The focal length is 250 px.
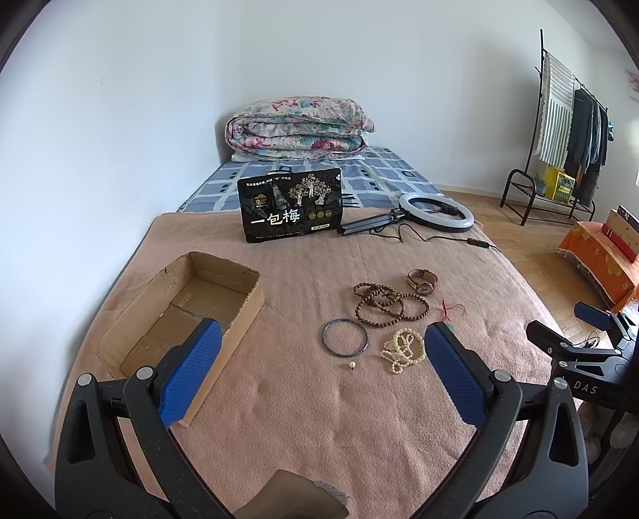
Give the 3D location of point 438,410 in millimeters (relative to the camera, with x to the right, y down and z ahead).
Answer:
(156, 211, 248)

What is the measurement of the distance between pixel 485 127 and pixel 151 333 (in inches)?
91.15

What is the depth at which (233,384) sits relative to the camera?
0.281 meters

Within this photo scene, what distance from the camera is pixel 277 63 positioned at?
1.238 m

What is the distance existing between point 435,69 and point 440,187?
0.964m

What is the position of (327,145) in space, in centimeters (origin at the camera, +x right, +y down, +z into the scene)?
(3.6, -53.1, 115.6)

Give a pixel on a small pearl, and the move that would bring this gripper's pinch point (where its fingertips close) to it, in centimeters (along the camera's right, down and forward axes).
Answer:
(352,365), offset (4.4, 12.0, 17.9)

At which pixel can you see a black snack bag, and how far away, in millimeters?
(291, 203), 541 millimeters

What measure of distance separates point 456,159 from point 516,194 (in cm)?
79.3

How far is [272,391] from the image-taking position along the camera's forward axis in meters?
0.279

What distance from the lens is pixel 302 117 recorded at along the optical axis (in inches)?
40.98

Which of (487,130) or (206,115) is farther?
(487,130)

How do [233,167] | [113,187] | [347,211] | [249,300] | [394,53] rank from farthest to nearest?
[394,53] > [233,167] > [347,211] > [113,187] > [249,300]

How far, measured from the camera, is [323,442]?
0.224 m

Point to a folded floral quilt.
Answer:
(297, 127)

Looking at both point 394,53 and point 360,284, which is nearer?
point 360,284

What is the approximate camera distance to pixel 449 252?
1.781 feet

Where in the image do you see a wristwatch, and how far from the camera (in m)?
(422, 282), 0.423 m

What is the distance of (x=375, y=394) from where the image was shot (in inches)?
10.86

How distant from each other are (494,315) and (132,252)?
32.65 inches

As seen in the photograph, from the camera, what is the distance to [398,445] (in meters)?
0.215

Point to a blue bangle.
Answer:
(345, 337)
